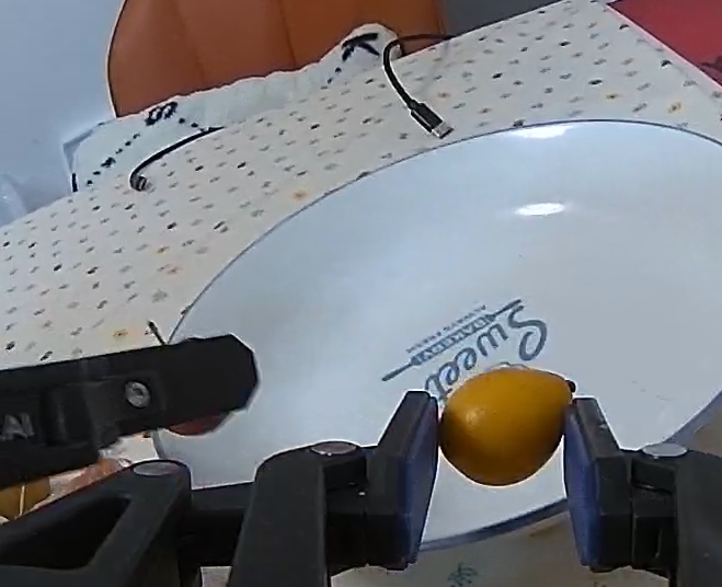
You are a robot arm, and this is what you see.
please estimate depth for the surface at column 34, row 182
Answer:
~73 inches
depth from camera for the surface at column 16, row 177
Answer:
~74 inches
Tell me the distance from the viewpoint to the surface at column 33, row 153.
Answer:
~73 inches
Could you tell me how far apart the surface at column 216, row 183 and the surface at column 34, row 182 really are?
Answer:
~60 inches
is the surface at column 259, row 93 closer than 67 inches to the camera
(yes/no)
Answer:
yes
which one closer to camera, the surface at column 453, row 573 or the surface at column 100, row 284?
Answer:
the surface at column 453, row 573
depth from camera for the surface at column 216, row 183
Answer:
~21 inches
